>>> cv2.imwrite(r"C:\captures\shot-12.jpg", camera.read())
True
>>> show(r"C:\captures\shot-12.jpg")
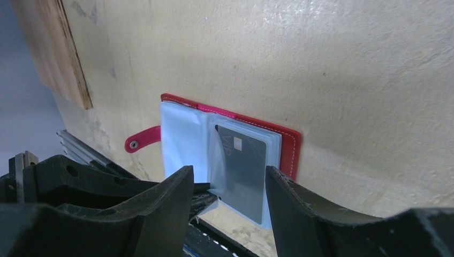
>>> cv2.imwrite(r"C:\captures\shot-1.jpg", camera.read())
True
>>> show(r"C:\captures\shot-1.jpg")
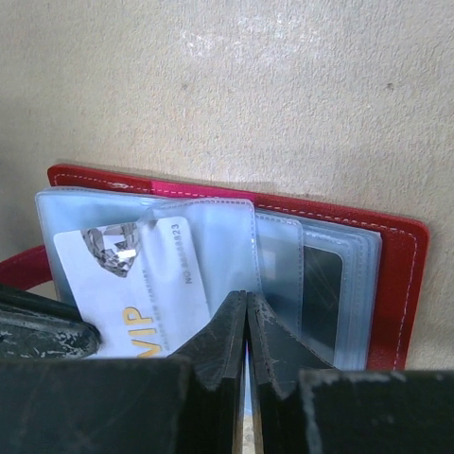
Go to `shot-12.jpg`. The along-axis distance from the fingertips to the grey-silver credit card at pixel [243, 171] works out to 3.1 cm.
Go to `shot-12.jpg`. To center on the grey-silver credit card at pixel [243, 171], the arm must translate right.
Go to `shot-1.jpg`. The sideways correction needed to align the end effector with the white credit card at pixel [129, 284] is 4.8 cm left.
